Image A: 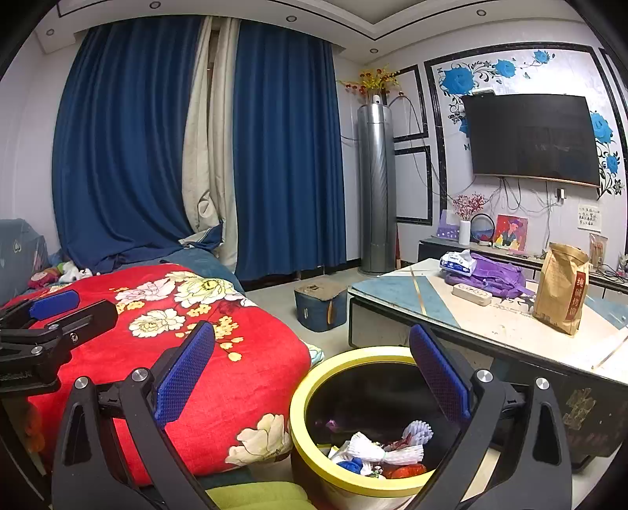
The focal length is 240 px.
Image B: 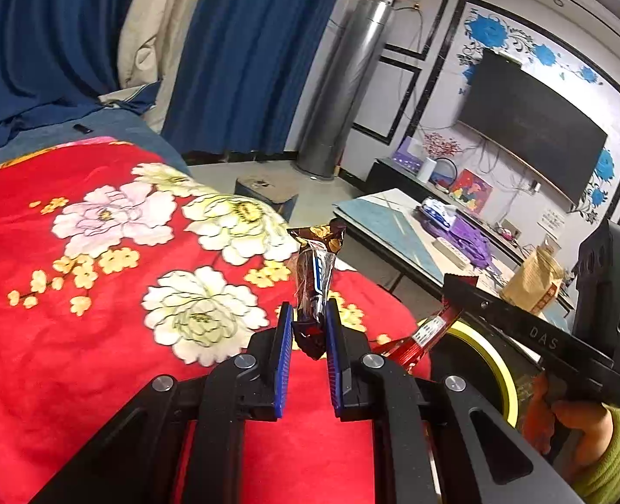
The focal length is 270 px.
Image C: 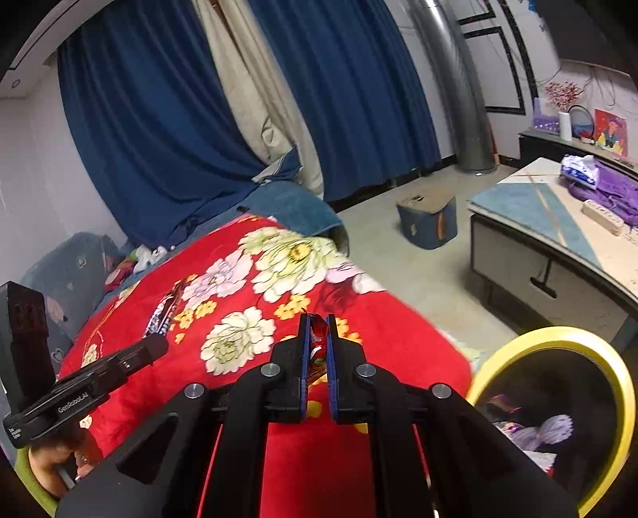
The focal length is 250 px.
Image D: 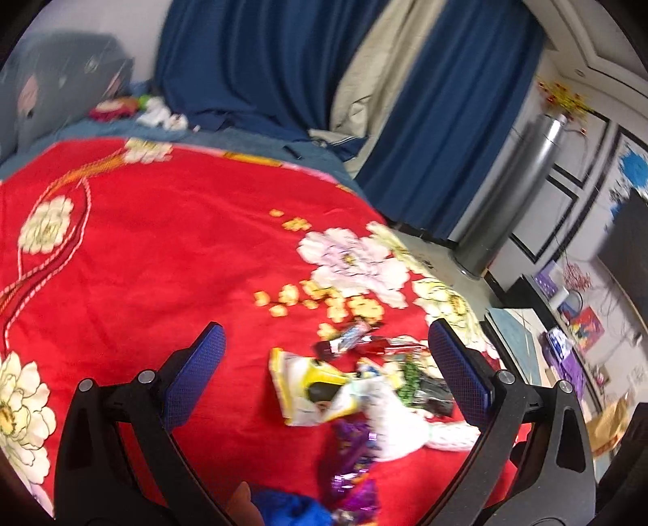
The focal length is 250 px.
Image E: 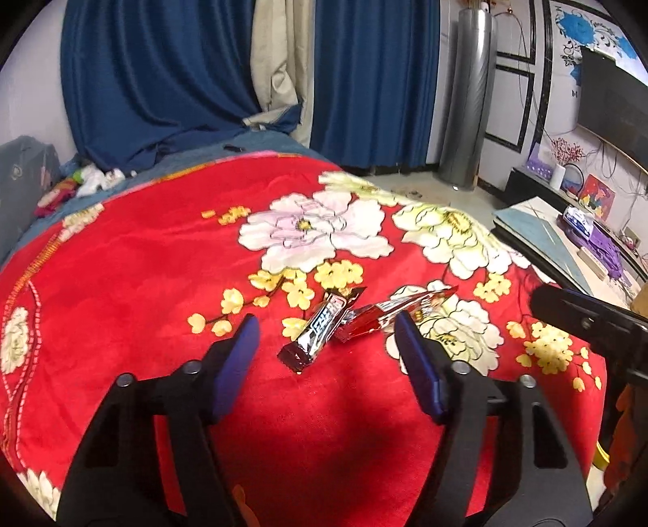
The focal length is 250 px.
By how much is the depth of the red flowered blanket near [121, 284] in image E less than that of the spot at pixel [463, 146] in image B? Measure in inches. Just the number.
64

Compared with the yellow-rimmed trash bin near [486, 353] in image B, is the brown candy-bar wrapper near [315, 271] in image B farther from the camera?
No

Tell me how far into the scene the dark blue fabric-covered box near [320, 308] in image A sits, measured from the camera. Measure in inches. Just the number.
54

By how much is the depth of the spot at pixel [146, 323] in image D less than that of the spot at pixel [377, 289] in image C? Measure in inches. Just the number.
4

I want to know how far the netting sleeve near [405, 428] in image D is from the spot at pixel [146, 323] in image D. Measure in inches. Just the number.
8

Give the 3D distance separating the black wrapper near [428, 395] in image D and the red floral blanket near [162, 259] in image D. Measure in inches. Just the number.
12

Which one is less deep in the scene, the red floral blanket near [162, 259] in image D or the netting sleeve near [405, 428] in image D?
netting sleeve

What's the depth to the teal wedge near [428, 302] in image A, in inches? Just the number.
30

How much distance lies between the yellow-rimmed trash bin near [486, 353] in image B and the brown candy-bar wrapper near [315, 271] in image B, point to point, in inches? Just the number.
20

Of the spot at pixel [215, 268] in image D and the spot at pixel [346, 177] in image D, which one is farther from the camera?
spot at pixel [346, 177] in image D

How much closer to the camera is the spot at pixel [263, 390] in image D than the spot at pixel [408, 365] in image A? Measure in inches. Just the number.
8

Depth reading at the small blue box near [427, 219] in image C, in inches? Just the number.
44

